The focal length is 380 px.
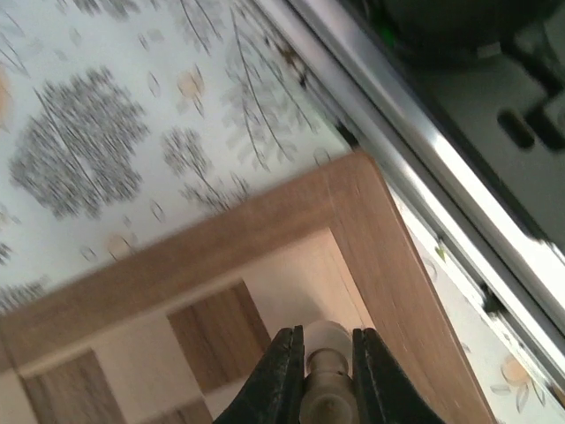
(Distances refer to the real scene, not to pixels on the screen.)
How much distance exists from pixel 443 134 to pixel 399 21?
43 mm

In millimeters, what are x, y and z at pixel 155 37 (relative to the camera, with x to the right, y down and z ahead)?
(-51, -71, 160)

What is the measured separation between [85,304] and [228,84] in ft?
0.316

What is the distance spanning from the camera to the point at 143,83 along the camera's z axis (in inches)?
6.35

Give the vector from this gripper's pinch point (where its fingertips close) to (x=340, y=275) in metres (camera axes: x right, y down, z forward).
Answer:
(0.008, -0.014, 0.028)

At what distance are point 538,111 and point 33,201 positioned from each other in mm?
201

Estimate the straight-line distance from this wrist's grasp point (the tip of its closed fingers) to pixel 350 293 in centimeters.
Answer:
3.1

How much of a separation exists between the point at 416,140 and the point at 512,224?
0.159 ft

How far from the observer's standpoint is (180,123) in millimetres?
159

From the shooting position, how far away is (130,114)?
16.3 centimetres

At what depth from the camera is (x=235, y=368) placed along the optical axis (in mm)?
130

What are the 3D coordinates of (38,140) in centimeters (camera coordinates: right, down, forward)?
(-10.2, -3.0, 17.0)

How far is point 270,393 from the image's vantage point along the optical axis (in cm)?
6.2

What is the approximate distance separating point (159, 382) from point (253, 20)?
0.493 feet

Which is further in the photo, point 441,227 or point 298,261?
point 441,227

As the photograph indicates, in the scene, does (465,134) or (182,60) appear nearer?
(465,134)

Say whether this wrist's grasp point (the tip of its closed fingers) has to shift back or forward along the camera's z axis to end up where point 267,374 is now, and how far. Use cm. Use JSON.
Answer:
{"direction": "back", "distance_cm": 2.6}

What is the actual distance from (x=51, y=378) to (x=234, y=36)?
0.143 m

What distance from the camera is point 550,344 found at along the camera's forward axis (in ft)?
0.491

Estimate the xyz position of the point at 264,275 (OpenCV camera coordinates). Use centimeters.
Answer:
(-0.6, 2.1, 12.7)

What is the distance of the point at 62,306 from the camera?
0.140 m

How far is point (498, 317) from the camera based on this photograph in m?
0.161

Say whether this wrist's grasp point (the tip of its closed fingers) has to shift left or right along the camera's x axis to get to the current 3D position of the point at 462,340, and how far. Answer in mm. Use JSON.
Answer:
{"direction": "right", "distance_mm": 57}

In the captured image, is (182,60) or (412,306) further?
(182,60)

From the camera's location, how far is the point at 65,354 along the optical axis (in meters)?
0.140
